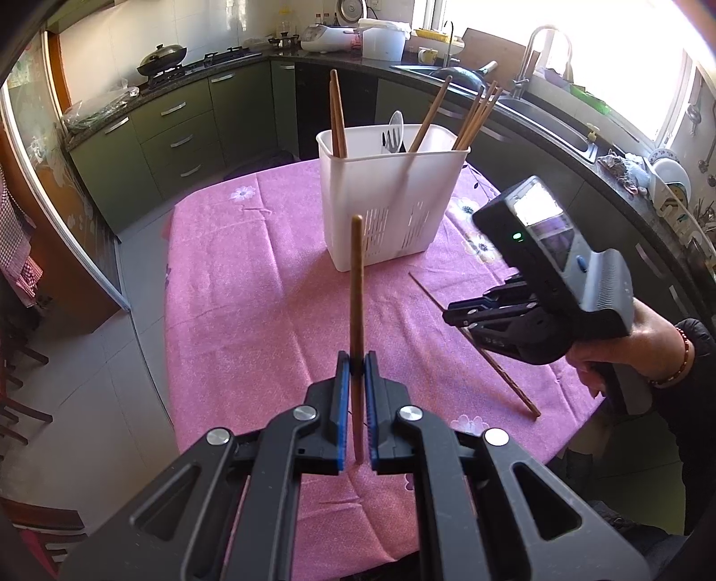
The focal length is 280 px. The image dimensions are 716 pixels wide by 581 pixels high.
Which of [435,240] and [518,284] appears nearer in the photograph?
[518,284]

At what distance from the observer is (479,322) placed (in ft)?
0.69

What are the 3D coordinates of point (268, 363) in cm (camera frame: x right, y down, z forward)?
(-8.9, 7.2, 26.6)

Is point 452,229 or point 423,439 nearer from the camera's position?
point 423,439

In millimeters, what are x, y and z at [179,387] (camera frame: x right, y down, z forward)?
(-189, 102, 239)

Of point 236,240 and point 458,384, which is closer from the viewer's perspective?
point 458,384

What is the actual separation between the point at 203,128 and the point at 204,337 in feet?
5.13

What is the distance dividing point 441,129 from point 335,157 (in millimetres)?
144

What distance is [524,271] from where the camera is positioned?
0.14 m

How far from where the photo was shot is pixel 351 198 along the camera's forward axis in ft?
0.77

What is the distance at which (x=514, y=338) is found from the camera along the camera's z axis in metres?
0.15

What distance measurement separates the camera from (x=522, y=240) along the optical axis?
134mm

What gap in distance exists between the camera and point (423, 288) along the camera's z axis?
12.87 inches

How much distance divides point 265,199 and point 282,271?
15.5 cm

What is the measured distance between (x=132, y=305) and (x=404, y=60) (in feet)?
5.98

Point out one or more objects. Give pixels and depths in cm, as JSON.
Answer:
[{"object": "sink counter", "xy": [560, 125], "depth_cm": 71.3}, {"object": "white utensil basket", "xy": [389, 201], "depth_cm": 25.5}, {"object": "pink flowered cloth", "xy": [251, 304], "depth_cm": 30.2}, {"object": "brown chopstick", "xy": [357, 286], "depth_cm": 13.4}]

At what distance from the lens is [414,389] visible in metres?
0.26

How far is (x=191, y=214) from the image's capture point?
0.39 meters
